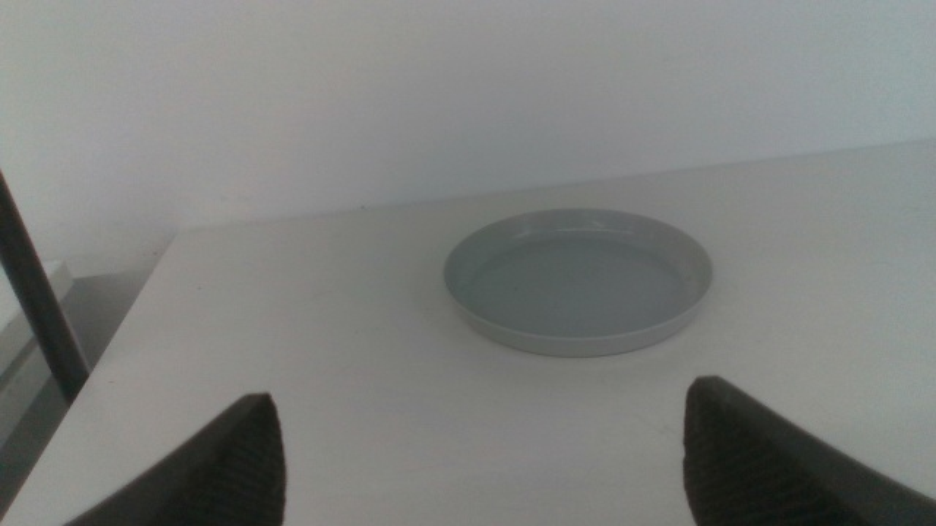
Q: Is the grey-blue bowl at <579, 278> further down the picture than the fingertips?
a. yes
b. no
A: b.
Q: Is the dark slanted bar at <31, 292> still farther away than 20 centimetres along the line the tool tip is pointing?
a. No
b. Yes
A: b.
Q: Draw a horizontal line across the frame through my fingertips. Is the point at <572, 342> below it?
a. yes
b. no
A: b.
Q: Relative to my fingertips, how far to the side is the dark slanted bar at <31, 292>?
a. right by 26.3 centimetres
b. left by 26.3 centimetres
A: b.
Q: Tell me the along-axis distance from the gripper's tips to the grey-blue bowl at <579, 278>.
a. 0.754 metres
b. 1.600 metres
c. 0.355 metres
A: c.
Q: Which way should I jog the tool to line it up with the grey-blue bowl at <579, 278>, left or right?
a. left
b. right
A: b.
